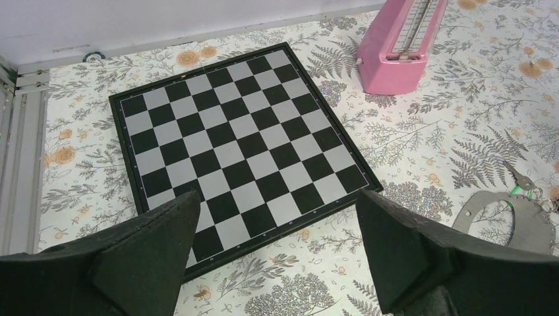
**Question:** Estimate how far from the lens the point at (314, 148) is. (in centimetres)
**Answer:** 42.1 cm

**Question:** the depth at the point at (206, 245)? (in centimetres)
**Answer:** 35.4 cm

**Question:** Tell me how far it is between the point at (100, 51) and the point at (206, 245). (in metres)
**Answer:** 0.447 m

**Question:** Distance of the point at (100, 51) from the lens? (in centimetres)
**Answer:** 53.9 cm

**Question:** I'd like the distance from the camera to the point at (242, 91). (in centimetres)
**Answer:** 46.3 cm

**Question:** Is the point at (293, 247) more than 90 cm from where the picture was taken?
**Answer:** no

